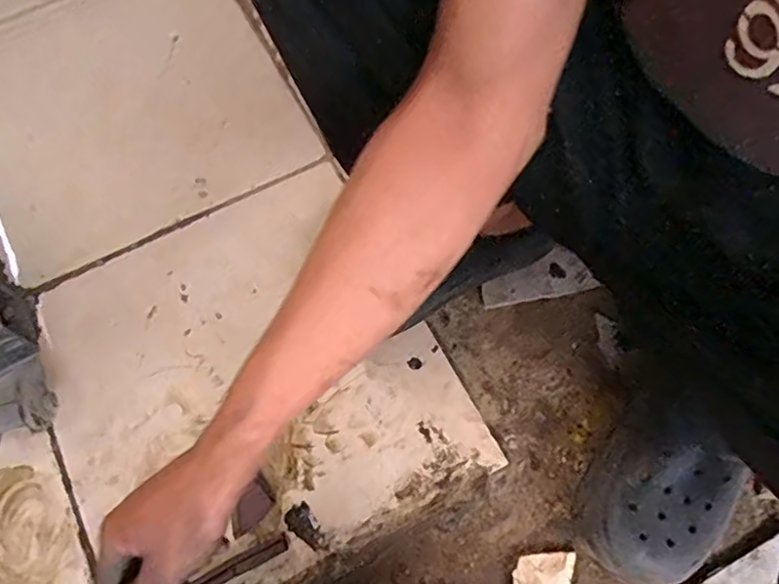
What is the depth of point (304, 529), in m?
0.56
